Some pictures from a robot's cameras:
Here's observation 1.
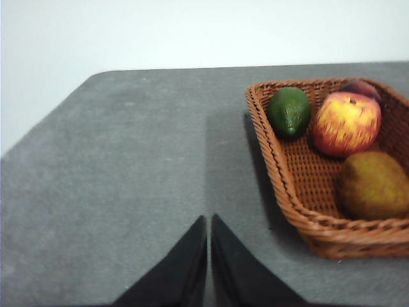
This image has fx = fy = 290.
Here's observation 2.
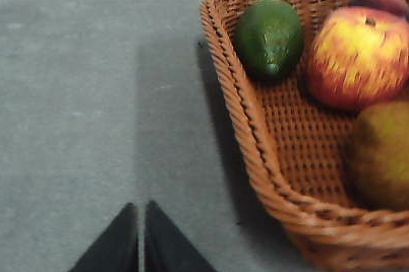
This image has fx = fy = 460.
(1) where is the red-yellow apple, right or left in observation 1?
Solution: right
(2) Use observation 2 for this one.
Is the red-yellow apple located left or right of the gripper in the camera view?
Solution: right
